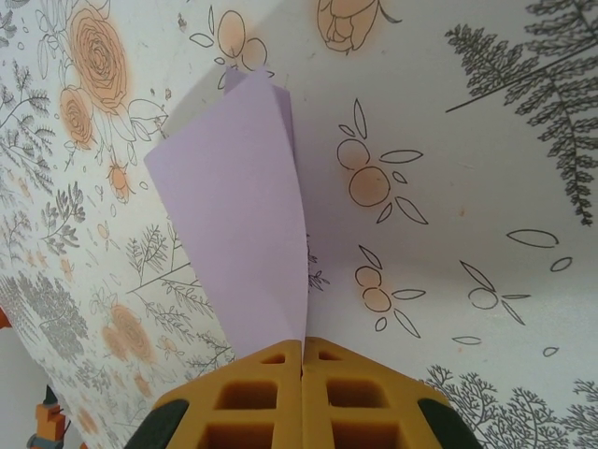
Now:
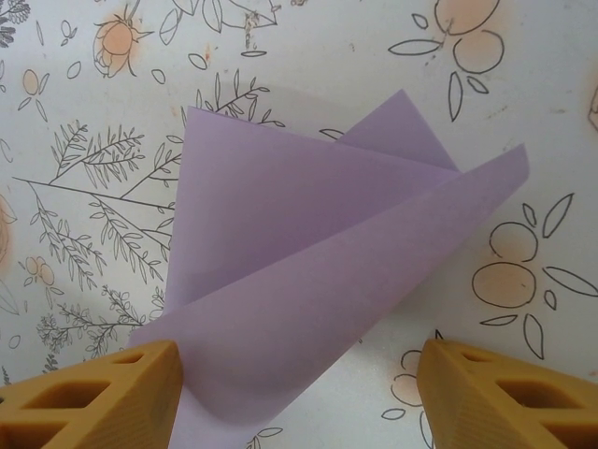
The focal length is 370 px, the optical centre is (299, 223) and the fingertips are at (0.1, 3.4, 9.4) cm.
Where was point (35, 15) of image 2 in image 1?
[85, 192]
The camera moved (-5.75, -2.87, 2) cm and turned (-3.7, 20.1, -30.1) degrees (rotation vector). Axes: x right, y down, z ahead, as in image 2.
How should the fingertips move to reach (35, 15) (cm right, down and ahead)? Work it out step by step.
Same point in image 1: (85, 192)
Lens distortion: small
Without the rotation = (85, 192) rotated by (3.7, -20.1, 30.1) degrees = (-68, -26)
Disparity in x = -68 - 35 = -103 px
Pixels from centre = -68 - 299 = -367 px
Depth = (focal length * move right - pixels from centre * move ahead) / disparity = (370 * (-5.75) - (-367) * 2) / (-103) = (-2127.5 - (-734)) / (-103) = -1393.5 / (-103) = 13.5 cm
Right of the camera = (x - centre x) * depth / focal length = (35 - 299) * 13.5 / 370 = -9.6 cm
Down from the camera = (y - centre y) * depth / focal length = (15 - 223) * 13.5 / 370 = -7.6 cm
Offset = (right, down, depth) - fingertips = (-9.6, -7.6, 13.5) - (0.1, 3.4, 9.4) = (-9.7, -11.0, 4.1) cm
Between the fingers? no
